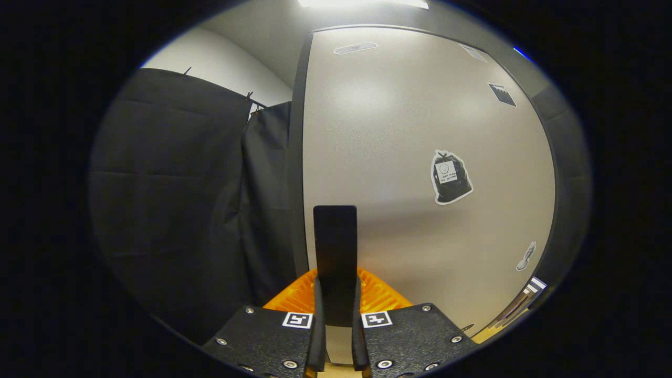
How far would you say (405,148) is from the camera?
13.5 centimetres

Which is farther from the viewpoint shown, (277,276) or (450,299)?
(277,276)

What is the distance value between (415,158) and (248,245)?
0.85 meters

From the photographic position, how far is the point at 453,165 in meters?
0.12

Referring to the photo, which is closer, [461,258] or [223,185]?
[461,258]

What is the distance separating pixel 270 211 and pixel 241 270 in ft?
1.33

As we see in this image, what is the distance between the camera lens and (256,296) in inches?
26.23

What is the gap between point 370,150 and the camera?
14.2 cm

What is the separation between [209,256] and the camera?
64.8 centimetres

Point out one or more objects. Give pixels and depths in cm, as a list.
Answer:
- door (409, 131): 13.3 cm

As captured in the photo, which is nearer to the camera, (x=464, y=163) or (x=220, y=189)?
(x=464, y=163)

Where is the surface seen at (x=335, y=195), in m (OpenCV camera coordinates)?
(-0.001, 0.003, 0.150)

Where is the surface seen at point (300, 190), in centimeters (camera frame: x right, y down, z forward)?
(-3.5, -0.3, 15.8)

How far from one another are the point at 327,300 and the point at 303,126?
18.7 centimetres

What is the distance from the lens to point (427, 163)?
130mm

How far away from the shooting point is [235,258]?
0.70m

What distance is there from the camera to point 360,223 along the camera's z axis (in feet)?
0.47

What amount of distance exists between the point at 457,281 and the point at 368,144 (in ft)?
0.61
